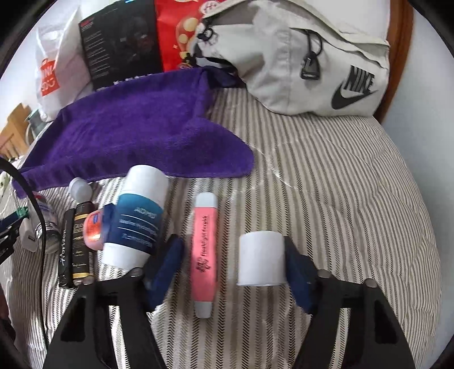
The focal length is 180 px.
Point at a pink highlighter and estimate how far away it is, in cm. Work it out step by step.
Position in the image: (203, 255)
Opposite edges: (191, 255), (217, 255)
Apparent span = 217 - 191 = 26 px
True span ≈ 1.7 cm
Depth = focal length · true span / apparent span = 180 · 1.7 / 26 = 11.8 cm
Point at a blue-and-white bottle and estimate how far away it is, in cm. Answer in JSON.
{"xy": [136, 224], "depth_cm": 9.5}
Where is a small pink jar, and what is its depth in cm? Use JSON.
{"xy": [95, 227], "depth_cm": 10.3}
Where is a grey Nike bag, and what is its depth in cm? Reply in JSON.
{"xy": [298, 65], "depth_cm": 15.1}
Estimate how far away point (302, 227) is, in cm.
12.8
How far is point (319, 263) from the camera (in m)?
0.11
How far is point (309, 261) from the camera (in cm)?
8.5
